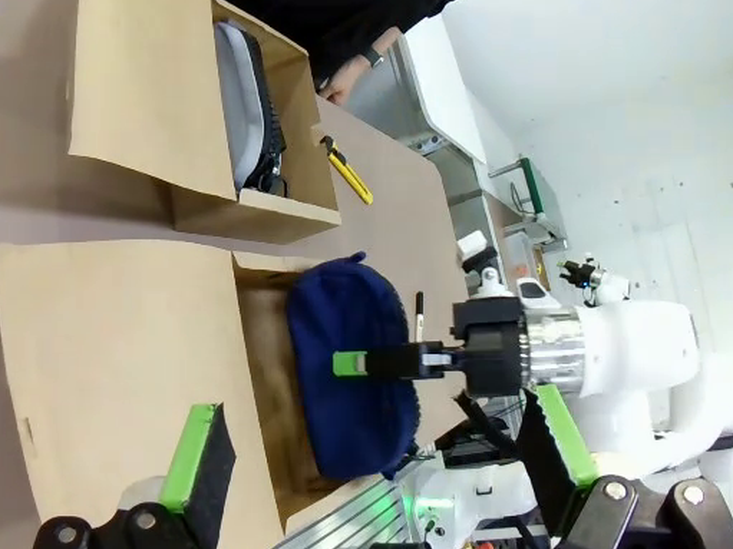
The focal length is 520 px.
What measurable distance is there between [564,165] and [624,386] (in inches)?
131.51

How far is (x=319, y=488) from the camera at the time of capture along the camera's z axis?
527 mm

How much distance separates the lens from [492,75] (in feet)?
9.83

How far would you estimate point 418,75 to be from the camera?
1426 millimetres

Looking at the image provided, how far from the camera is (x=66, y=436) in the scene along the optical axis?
0.26 metres

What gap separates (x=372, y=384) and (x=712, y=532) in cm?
41.7

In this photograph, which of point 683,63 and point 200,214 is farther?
point 683,63

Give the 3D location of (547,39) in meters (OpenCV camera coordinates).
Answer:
(1.043, -1.343, 2.652)

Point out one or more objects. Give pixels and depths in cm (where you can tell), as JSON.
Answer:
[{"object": "yellow-black utility knife", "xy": [346, 169]}, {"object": "grey pencil case", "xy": [241, 88], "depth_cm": 48.9}]

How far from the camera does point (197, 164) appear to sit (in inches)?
16.00

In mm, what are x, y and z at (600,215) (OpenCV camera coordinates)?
(1591, -399, 3283)

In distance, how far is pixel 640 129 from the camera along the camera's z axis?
3167mm

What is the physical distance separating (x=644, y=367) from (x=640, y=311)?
51 millimetres

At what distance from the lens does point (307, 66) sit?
2.070ft

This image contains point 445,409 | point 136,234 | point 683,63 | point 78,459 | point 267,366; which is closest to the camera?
point 78,459

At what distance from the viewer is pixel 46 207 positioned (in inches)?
14.21

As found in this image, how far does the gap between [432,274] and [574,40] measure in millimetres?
2369

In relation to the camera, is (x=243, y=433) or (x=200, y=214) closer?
(x=243, y=433)
